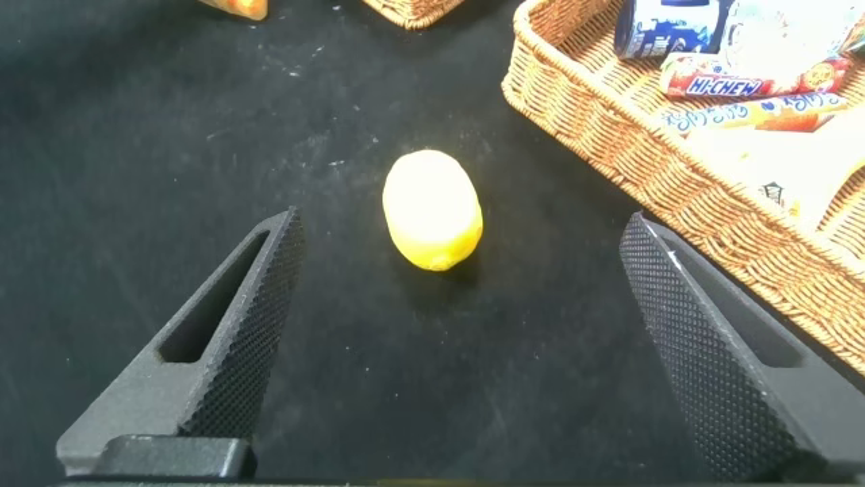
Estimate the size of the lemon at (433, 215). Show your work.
True span ≈ 7.9 cm
Edges: (412, 153), (451, 267)
Apparent span = sqrt((451 - 412)^2 + (267 - 153)^2) = 120 px
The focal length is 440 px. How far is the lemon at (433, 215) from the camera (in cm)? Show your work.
Distance = focal length * true span / apparent span = 440 * 7.9 / 120 = 29.0 cm
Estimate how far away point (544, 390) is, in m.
0.273
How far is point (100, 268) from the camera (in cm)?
30.8
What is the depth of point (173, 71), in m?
0.384
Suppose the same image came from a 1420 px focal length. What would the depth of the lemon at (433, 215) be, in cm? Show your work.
Distance = focal length * true span / apparent span = 1420 * 7.9 / 120 = 93.5 cm
